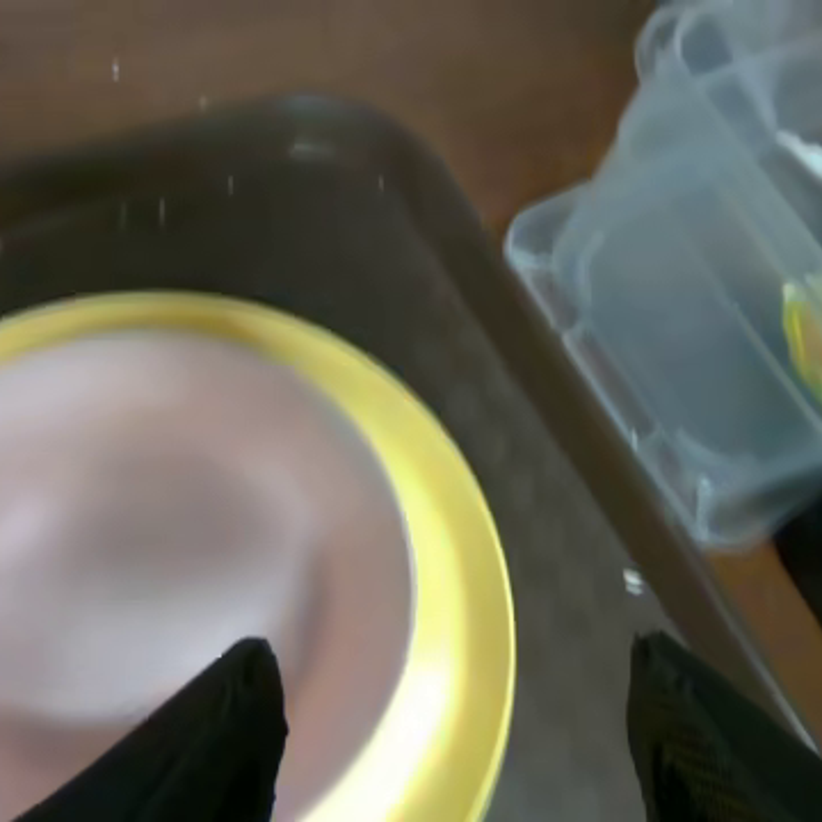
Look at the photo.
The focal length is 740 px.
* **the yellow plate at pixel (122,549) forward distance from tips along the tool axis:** 9.6 centimeters
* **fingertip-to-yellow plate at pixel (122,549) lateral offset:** Left 8.9 centimeters
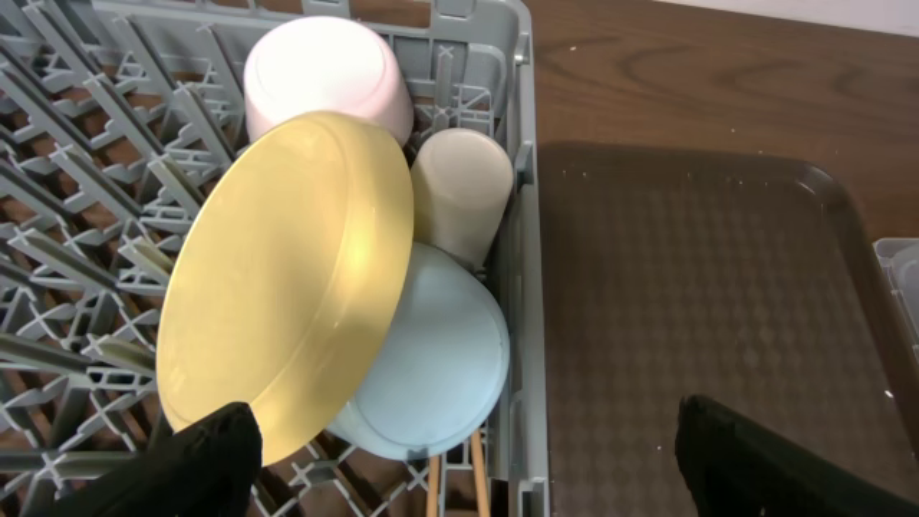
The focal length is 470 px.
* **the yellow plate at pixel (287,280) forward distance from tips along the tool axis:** 10.0 centimeters
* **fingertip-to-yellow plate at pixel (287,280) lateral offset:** Left 7.3 centimeters
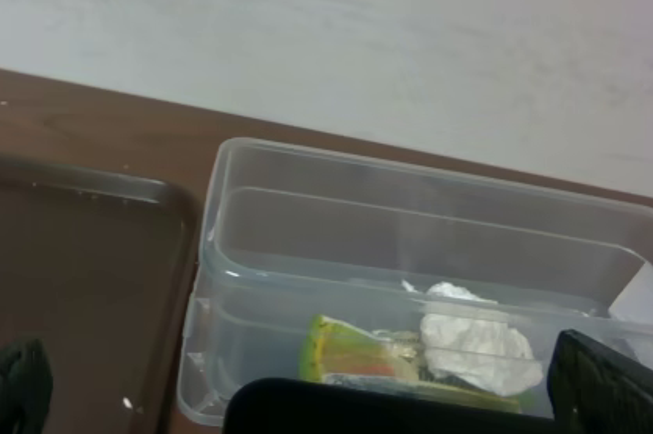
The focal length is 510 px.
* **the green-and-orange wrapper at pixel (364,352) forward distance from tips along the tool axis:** 15.3 centimeters
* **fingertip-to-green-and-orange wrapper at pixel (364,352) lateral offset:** Right 4.2 centimeters
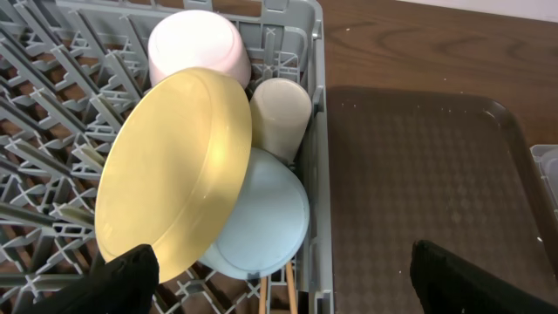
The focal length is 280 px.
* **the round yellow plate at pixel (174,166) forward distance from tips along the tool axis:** 10.2 centimeters
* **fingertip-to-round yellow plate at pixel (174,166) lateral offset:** Left 7.3 centimeters
